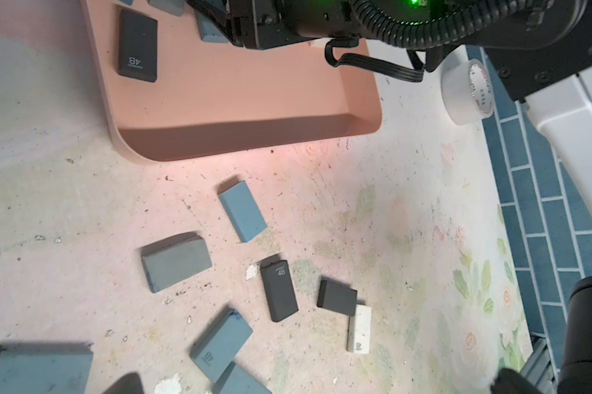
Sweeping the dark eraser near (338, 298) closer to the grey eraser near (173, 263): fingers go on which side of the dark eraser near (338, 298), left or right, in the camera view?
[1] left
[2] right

[2] right

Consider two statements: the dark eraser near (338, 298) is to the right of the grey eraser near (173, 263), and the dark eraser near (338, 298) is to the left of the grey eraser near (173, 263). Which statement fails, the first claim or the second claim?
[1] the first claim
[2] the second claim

[2] the second claim

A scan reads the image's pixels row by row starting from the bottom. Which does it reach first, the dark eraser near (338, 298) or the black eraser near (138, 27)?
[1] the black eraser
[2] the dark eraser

[2] the dark eraser

